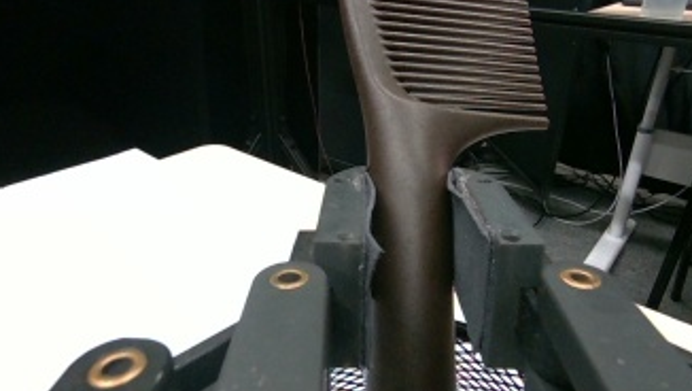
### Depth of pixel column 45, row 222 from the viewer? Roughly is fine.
Close to 37 centimeters.

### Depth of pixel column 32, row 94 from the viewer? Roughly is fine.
Close to 107 centimeters.

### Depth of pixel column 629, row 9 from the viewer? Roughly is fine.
Close to 99 centimeters.

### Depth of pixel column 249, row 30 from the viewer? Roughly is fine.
Close to 131 centimeters.

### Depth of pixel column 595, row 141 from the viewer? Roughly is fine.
Close to 159 centimeters.

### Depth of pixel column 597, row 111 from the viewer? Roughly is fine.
Close to 154 centimeters.

